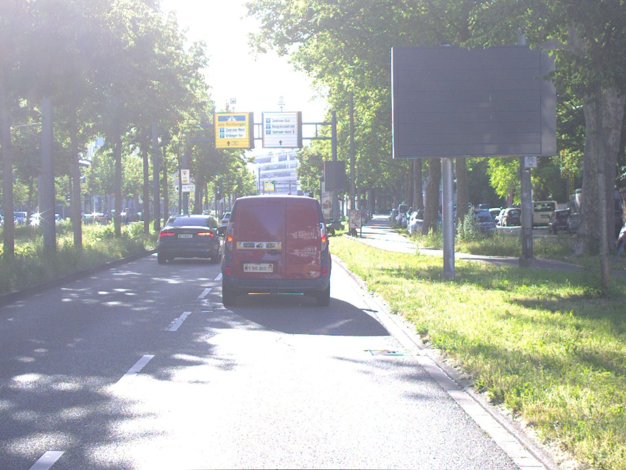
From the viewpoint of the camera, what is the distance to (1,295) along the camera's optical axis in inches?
821

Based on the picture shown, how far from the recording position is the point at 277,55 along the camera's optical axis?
43905 millimetres

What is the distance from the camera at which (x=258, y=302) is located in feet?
73.5

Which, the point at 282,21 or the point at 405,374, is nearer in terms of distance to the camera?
the point at 405,374

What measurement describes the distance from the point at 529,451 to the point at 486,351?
198 inches

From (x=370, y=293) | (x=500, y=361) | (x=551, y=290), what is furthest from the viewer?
(x=370, y=293)

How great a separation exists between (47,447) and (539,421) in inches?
134

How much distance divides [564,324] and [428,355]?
1.98 meters

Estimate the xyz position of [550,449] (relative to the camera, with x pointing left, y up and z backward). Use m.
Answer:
(-1.54, -1.38, -8.75)

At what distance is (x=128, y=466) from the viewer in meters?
8.16

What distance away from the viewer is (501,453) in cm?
867

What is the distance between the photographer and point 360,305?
72.5 feet

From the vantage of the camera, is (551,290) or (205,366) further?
(551,290)

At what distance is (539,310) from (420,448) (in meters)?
9.69

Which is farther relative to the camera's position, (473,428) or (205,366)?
(205,366)

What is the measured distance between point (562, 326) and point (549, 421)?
21.5ft

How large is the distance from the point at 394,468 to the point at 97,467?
5.90ft

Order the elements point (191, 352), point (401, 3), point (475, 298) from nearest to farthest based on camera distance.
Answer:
point (191, 352) → point (475, 298) → point (401, 3)

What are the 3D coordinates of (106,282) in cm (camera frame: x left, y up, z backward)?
(430, -98, -2791)

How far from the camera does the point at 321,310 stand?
68.2 feet

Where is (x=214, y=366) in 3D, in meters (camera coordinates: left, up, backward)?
(0.99, -1.31, -13.47)

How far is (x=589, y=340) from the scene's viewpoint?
14.7m

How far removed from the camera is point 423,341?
1635 centimetres
